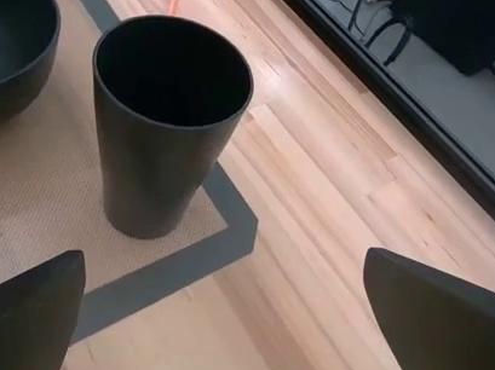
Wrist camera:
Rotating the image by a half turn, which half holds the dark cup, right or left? Right
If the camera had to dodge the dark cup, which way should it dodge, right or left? Right
